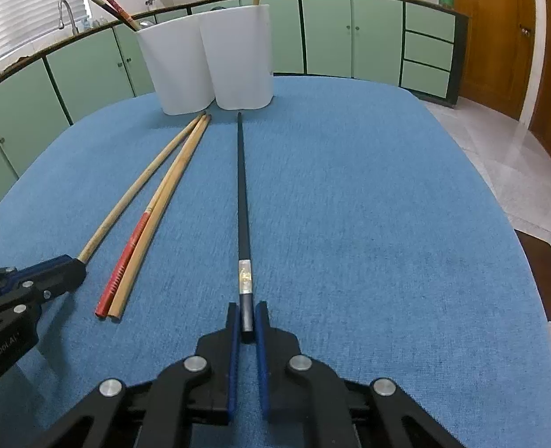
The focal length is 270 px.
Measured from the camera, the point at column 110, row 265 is 15.0 centimetres away.
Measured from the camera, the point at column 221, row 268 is 14.6 centimetres away.
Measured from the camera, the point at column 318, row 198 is 18.0 centimetres away.
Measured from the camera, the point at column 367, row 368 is 10.4 centimetres away.
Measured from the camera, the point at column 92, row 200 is 20.1 centimetres away.
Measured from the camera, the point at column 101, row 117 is 36.7 centimetres away.
